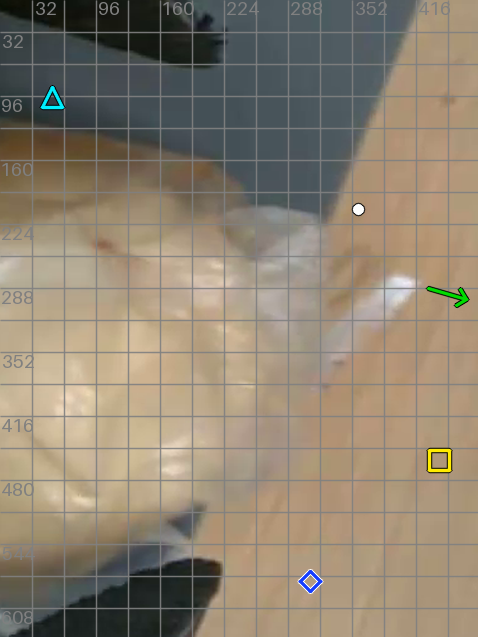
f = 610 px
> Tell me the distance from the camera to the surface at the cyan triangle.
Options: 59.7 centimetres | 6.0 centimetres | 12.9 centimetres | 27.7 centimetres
12.9 centimetres
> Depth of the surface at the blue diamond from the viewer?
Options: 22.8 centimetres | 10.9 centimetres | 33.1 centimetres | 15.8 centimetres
22.8 centimetres
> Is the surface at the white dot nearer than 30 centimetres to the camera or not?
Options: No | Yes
Yes
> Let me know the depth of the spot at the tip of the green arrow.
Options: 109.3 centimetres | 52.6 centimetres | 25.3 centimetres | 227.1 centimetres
25.3 centimetres
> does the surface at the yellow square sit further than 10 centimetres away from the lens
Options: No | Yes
Yes
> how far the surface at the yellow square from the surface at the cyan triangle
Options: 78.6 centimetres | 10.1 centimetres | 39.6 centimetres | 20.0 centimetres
20.0 centimetres
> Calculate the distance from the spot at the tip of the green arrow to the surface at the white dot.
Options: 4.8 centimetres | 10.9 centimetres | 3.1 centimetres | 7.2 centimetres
7.2 centimetres
